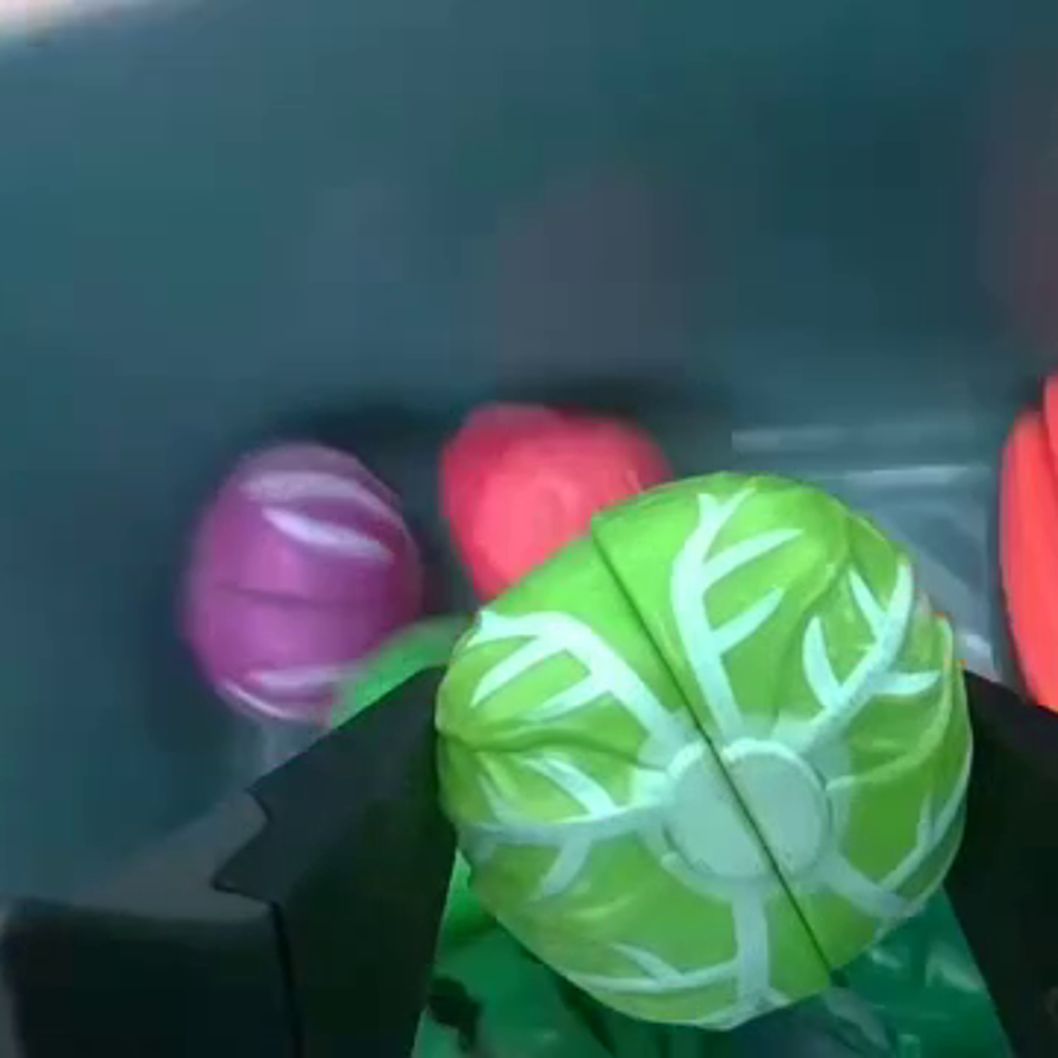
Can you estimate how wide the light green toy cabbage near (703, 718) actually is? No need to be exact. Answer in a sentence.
From the image, the width of the light green toy cabbage near (703, 718) is estimated at 5 cm.
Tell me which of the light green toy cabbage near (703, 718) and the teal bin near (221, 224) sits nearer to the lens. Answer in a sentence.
Looking at the light green toy cabbage near (703, 718) and the teal bin near (221, 224), what sits nearer the lens is the light green toy cabbage.
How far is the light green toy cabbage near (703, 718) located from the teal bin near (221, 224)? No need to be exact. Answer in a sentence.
Taking depth into account, the light green toy cabbage near (703, 718) and the teal bin near (221, 224) are 11 cm apart.
